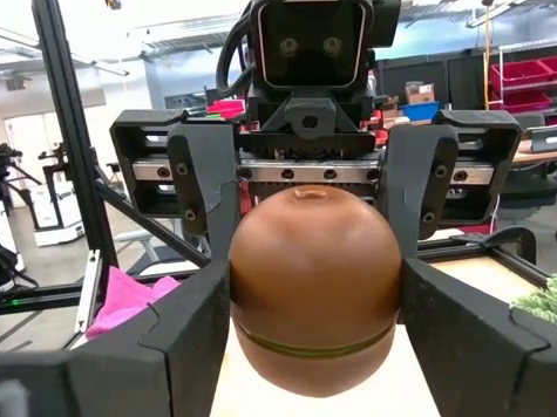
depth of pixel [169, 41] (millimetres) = 4924
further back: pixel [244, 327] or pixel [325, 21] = pixel [325, 21]
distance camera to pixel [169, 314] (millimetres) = 70
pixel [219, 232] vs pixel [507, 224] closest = pixel [219, 232]
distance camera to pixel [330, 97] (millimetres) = 178
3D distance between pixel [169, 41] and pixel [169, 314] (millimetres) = 5509
